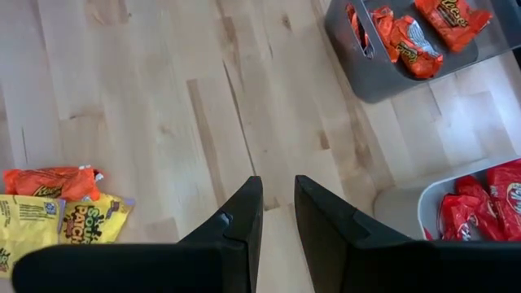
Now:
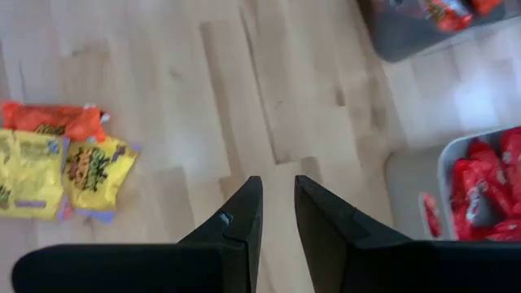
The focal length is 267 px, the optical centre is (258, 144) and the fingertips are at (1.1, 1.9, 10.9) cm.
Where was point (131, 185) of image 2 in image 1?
[125, 240]
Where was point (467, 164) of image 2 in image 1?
[455, 200]
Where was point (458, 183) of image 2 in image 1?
[448, 219]
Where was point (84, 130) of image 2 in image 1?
[79, 190]
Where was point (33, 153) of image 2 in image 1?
[32, 215]
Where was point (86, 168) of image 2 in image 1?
[82, 225]
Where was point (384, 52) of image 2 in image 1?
[363, 94]
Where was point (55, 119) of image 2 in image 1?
[53, 181]
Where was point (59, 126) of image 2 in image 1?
[57, 188]
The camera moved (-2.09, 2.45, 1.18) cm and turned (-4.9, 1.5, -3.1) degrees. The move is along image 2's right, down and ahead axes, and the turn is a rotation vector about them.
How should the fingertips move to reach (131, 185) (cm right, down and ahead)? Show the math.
In image 1: (125, 240)
Lens distortion: small
Corrected for the turn = (125, 240) rotated by (4.9, -1.5, 3.1) degrees = (115, 209)
Disparity in y = 209 - 185 = 24 px
Pixels from centre = 209 - 144 = 65 px
Depth = (focal length * move down - pixels from centre * move ahead) / disparity = (267 * 2.45 - 65 * 1.18) / 24 = (654.15 - 76.7) / 24 = 577.45 / 24 = 24.1 cm
Right of the camera: about -11.6 cm
Down from the camera: about 3.7 cm
Offset = (right, down, depth) - fingertips = (-11.6, 3.7, 24.1) - (1.1, 1.9, 10.9) = (-12.7, 1.8, 13.2) cm
Would closing now pinch that exact spot? no
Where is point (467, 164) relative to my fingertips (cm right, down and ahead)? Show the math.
In image 1: (455, 200)
Lens distortion: small
Corrected for the turn = (455, 200) rotated by (4.9, -1.5, 3.1) degrees = (439, 186)
Disparity in x = 439 - 467 = -28 px
Pixels from centre = 439 - 258 = 181 px
Depth = (focal length * move right - pixels from centre * move ahead) / disparity = (267 * (-2.09) - 181 * 1.18) / (-28) = (-558.03 - 213.58) / (-28) = -771.61 / (-28) = 27.6 cm
Right of the camera: about 21.9 cm
Down from the camera: about 2.1 cm
Offset = (right, down, depth) - fingertips = (21.9, 2.1, 27.6) - (1.1, 1.9, 10.9) = (20.8, 0.2, 16.7) cm
Would closing now pinch that exact spot? no
